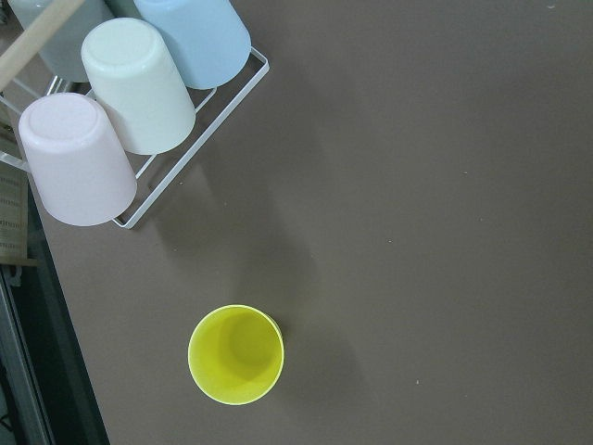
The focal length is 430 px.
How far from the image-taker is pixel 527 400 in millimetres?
394

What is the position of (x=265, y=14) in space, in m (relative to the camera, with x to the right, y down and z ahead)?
(-0.034, -0.227, 0.464)

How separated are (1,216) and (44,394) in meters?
0.527

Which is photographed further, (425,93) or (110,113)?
(425,93)

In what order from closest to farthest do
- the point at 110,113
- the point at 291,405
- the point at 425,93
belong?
the point at 110,113
the point at 291,405
the point at 425,93

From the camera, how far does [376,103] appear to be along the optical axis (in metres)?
0.442

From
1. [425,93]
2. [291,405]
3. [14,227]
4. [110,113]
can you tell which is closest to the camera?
[110,113]

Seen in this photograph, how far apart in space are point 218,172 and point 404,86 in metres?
0.211

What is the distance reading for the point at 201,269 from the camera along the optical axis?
1.418 ft

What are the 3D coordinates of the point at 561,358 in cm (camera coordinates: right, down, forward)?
(24.4, 12.3, 39.6)

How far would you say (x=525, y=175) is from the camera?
42.1cm

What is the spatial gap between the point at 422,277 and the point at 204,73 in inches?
10.63

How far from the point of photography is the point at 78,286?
43.8 centimetres

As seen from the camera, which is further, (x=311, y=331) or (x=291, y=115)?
(x=291, y=115)

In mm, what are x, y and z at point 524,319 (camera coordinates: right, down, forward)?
(214, 88, 403)

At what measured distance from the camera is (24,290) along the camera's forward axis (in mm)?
1277

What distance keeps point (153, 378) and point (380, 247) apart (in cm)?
25.6

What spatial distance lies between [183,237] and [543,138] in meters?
0.372

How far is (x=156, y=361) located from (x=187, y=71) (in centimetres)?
27.2

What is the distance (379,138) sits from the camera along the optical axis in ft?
1.434

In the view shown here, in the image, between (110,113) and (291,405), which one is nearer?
(110,113)

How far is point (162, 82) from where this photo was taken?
0.314 m

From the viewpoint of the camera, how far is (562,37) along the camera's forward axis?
17.20 inches
